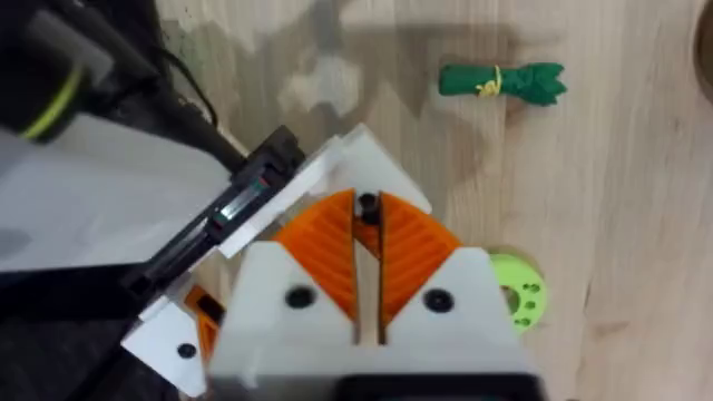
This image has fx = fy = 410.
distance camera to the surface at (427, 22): 33.4cm.
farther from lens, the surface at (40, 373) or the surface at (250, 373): The surface at (40, 373).
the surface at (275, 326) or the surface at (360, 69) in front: The surface at (275, 326).
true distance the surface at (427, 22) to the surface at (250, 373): 31.0cm.
